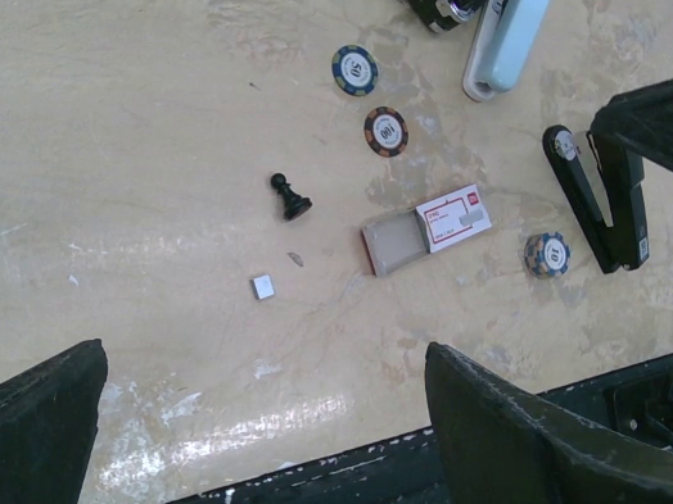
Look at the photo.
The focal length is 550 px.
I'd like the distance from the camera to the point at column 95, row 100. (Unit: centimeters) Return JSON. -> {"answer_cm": 32.9}
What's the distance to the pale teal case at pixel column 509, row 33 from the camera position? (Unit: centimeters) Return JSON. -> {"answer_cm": 45.5}
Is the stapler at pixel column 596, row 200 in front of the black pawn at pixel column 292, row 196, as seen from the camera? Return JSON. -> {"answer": false}
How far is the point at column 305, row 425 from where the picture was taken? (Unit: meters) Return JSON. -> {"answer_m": 0.379}
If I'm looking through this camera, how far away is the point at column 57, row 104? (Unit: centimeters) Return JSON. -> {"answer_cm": 31.8}
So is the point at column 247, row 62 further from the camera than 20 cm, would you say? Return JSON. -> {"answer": true}
